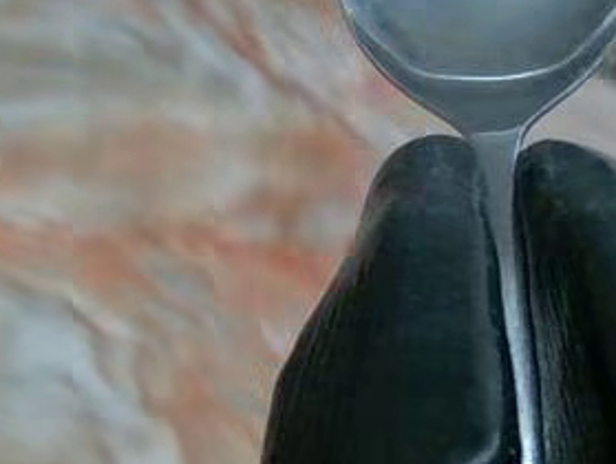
**Depth-wise, the point at 425,162 or the point at 193,423: which comes first? Answer in JSON.**
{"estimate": "point at 425,162"}

**Which is the more faraway one, the point at 199,219 or the point at 493,135? Answer in JSON.**
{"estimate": "point at 199,219"}

**Please identify which of the point at 142,310 and the point at 455,89 is nearest the camera. Answer in JSON.**
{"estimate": "point at 455,89"}

**depth from camera for the point at 60,367
I need it in meters. Answer in JSON.**
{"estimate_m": 0.257}

**What's the distance between the point at 193,423 and the point at 142,310? I need it in meters. Answer in JSON.**
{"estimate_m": 0.051}

